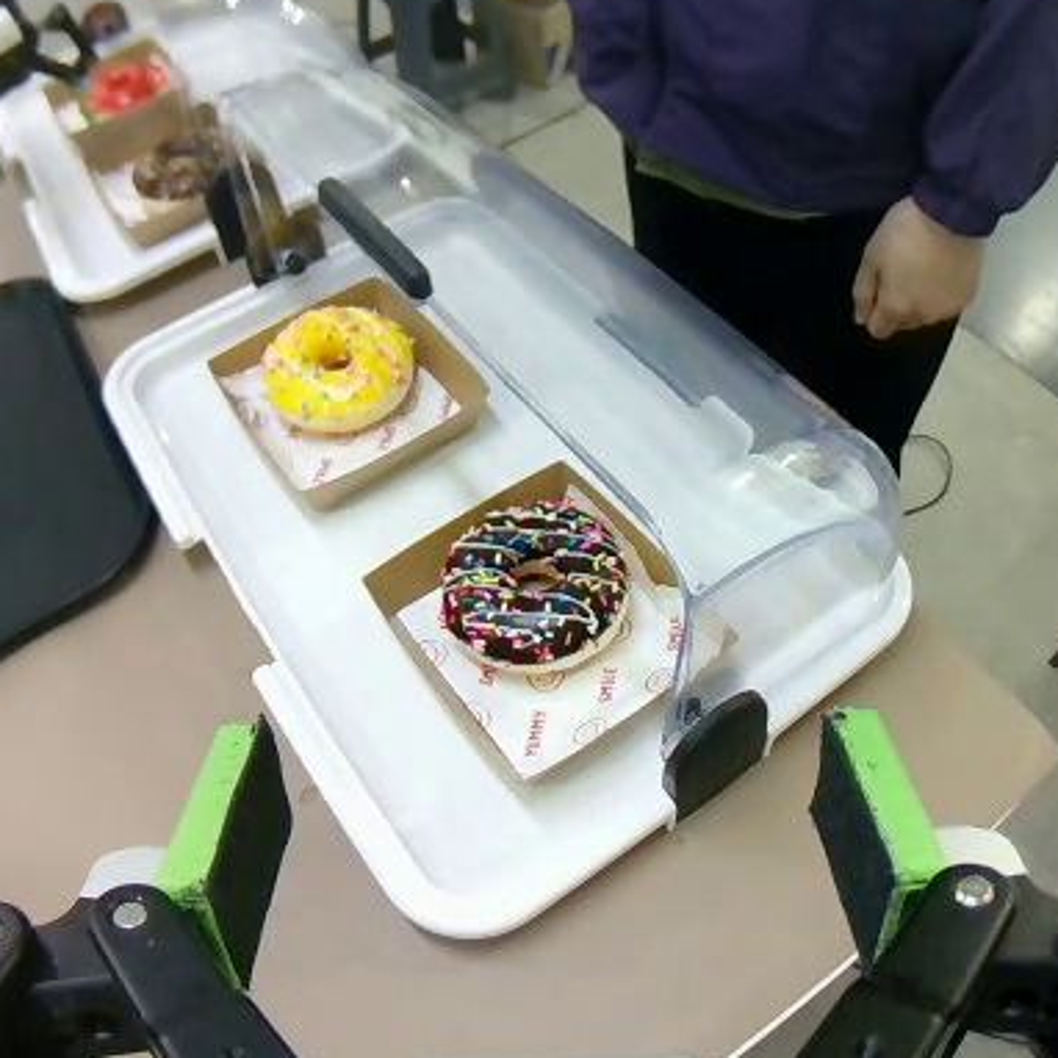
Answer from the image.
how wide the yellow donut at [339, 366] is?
3.7 inches.
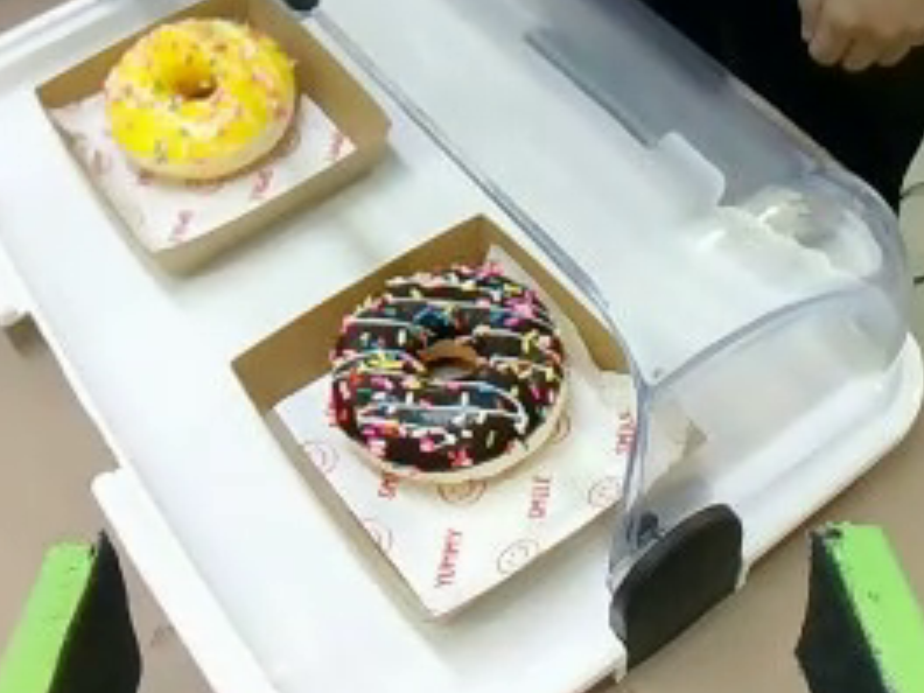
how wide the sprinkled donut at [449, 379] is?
3.5 inches.
